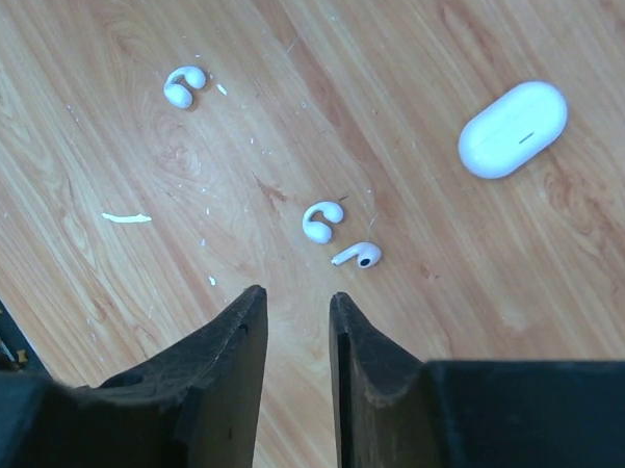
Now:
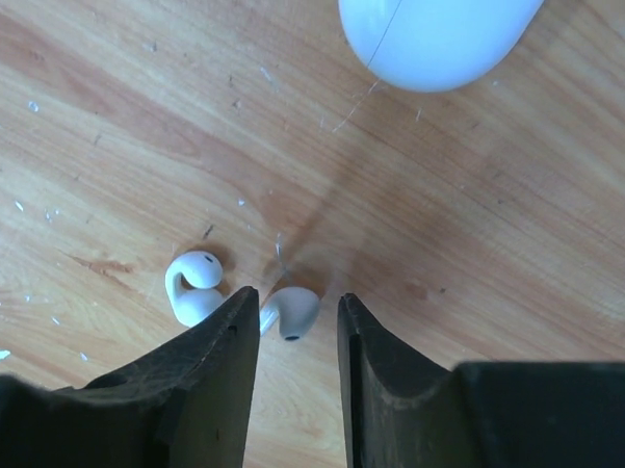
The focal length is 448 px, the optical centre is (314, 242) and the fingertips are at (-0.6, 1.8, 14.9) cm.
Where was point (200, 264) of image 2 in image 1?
[335, 208]
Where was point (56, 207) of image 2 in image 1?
[272, 150]
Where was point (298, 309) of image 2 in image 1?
[370, 253]
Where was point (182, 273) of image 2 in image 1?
[321, 210]
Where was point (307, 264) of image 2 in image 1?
[380, 235]
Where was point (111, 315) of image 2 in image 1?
[249, 221]
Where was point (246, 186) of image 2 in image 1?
[376, 184]
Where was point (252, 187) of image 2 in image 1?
[378, 186]
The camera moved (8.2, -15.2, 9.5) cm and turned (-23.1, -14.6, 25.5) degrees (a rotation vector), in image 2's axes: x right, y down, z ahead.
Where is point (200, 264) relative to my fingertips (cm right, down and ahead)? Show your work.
In image 1: (335, 208)
Lens distortion: small
Corrected for the turn = (335, 208) rotated by (23.1, 14.6, -25.5) degrees = (396, -26)
Shift in y = -26 - 264 = -290 px
Pixels from centre = -26 - 242 = -268 px
Depth = (focal length × move down - pixels from centre × move ahead) / shift = (448 × (-15.2) - (-268) × 9.5) / (-290) = (-6809.6 - (-2546)) / (-290) = -4263.6 / (-290) = 14.7 cm
Right of the camera = (x - centre x) × depth / focal length = (200 - 314) × 14.7 / 448 = -3.7 cm
Down from the camera = (y - centre y) × depth / focal length = (264 - 242) × 14.7 / 448 = 0.7 cm
Offset = (right, down, depth) - fingertips = (-3.7, 0.7, 14.7) - (-0.6, 1.8, 14.9) = (-3.1, -1.1, -0.2) cm
If I closed now, would that point be between the fingertips? maybe
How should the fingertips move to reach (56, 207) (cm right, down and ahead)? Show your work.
In image 1: (272, 150)
Lens distortion: small
Corrected for the turn = (272, 150) rotated by (23.1, 14.6, -25.5) degrees = (300, -54)
Shift in y = -54 - 207 = -261 px
Pixels from centre = -54 - 242 = -296 px
Depth = (focal length × move down - pixels from centre × move ahead) / shift = (448 × (-15.2) - (-296) × 9.5) / (-261) = (-6809.6 - (-2812)) / (-261) = -3997.6 / (-261) = 15.3 cm
Right of the camera = (x - centre x) × depth / focal length = (56 - 314) × 15.3 / 448 = -8.8 cm
Down from the camera = (y - centre y) × depth / focal length = (207 - 242) × 15.3 / 448 = -1.2 cm
Offset = (right, down, depth) - fingertips = (-8.8, -1.2, 15.3) - (-0.6, 1.8, 14.9) = (-8.2, -3.0, 0.4) cm
If I closed now, would that point be between the fingertips? no
